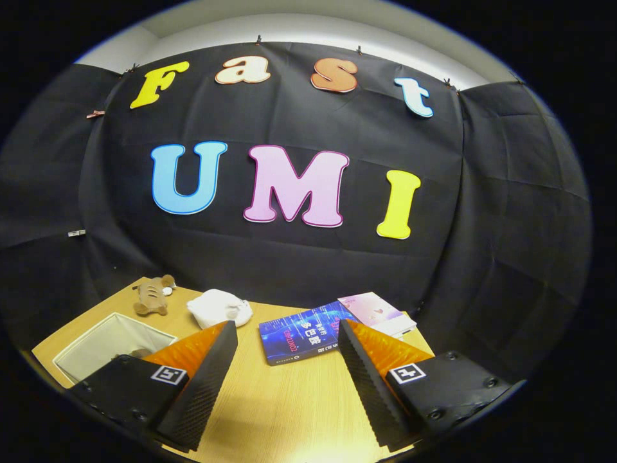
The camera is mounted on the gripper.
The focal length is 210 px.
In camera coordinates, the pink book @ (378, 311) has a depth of 576 mm.
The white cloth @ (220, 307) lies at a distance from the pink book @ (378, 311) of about 465 mm.
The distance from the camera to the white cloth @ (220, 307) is 509 mm.
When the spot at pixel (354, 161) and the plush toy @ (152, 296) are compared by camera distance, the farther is the spot at pixel (354, 161).
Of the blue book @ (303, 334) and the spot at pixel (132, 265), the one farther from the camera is the spot at pixel (132, 265).
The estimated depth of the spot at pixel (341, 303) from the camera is 611 mm.
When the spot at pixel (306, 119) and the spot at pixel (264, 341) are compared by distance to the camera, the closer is the spot at pixel (264, 341).
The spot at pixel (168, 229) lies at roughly 726 mm from the camera.
